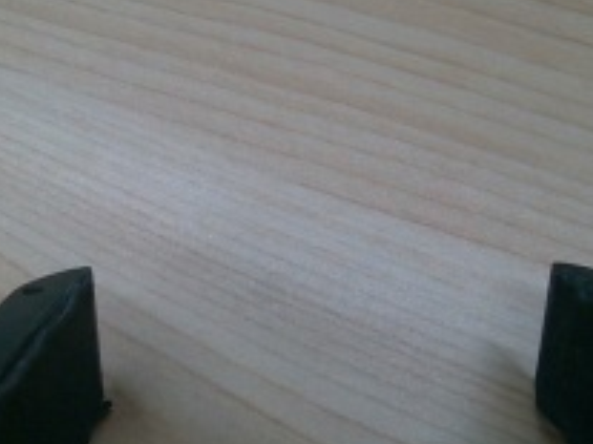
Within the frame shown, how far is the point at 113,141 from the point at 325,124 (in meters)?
0.045

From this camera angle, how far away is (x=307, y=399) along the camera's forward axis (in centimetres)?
10.2

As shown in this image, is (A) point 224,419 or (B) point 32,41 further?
(B) point 32,41

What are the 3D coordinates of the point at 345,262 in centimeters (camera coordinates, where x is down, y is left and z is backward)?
(0.8, -0.9, -11.7)

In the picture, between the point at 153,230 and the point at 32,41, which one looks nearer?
the point at 153,230

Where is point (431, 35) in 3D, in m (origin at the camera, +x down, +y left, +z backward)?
(-0.044, -0.032, -0.151)

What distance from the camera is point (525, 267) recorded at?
11.8 centimetres

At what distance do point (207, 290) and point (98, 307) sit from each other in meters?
0.020

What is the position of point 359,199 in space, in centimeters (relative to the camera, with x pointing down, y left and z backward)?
(-0.4, -1.2, -12.5)

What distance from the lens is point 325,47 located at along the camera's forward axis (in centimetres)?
14.8

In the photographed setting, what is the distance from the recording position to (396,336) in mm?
109

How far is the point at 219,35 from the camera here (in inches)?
5.85

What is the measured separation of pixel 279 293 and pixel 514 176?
5.5 cm

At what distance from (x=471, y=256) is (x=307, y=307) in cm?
3.3

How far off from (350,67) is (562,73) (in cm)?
4.8

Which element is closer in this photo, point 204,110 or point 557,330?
point 557,330

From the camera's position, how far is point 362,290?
0.114 meters

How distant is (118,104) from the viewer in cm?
13.6

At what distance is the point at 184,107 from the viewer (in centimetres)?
13.6

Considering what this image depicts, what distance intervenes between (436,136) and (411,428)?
63mm

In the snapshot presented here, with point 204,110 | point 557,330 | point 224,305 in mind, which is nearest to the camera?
point 557,330

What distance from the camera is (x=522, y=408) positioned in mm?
103

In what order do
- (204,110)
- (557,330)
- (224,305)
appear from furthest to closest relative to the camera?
1. (204,110)
2. (224,305)
3. (557,330)
